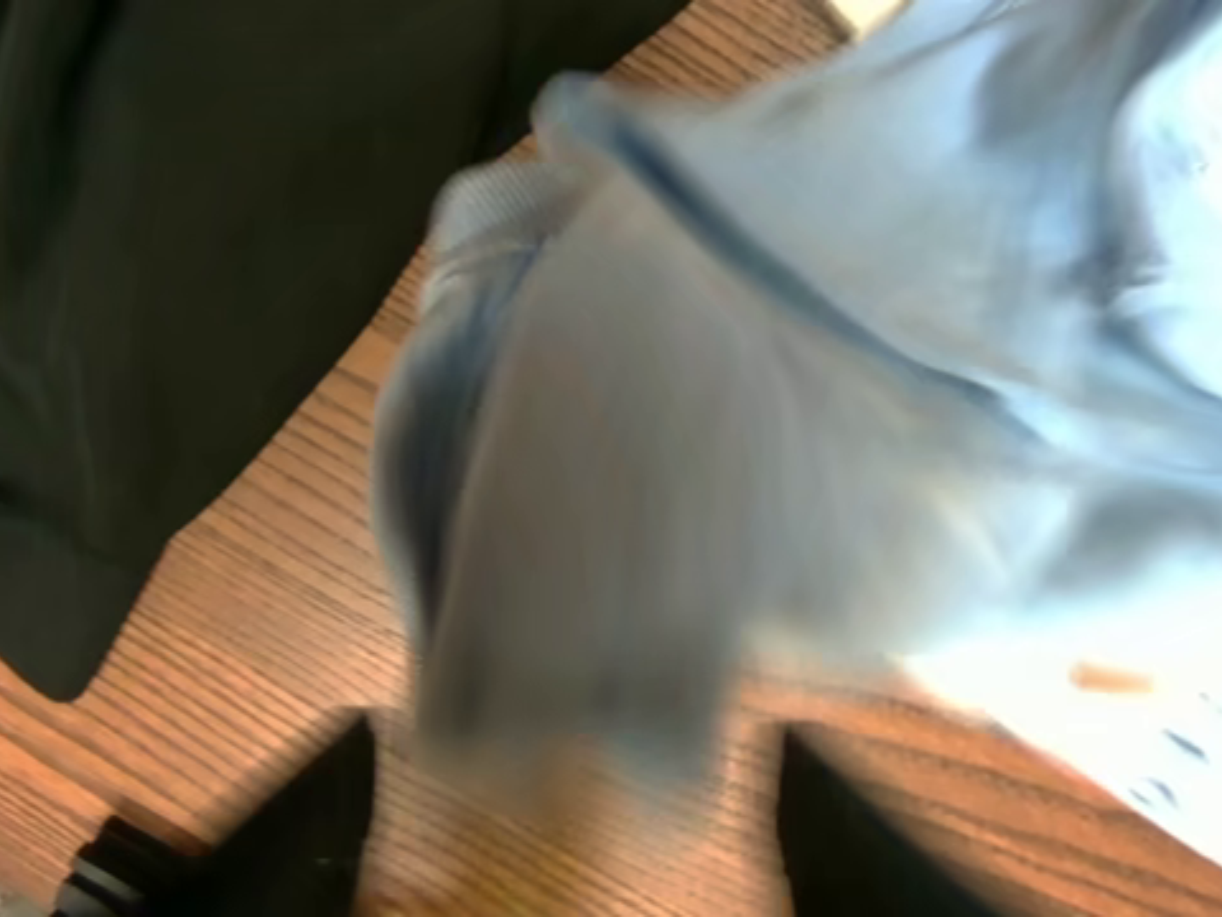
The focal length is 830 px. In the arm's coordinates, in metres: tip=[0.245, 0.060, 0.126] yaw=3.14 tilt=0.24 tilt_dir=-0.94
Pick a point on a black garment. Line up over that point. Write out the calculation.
Black garment: at (100, 189)
Spot straight below the gripper: (642, 477)
Offset right in the image ~ -0.145 m
Offset up in the image ~ 0.068 m
Image right, in the arm's axes = (cos(yaw), sin(yaw)) = (cos(3.14), sin(3.14)) = (-1.000, 0.002)
Image up, in the arm's axes = (-sin(yaw), cos(yaw)) = (-0.002, -1.000)
Move = offset right * image right + offset up * image up = -0.145 * (-1.000, 0.002) + 0.068 * (-0.002, -1.000) = (0.145, -0.068) m
Goal = tip + move = (0.245, 0.060) + (0.145, -0.068) = (0.390, -0.008) m
Length of the move = sqrt(0.145**2 + (-0.068)**2) = 0.160 m
Lined up before the move (within 0.02 m)? 0.160 >= 0.02, so no
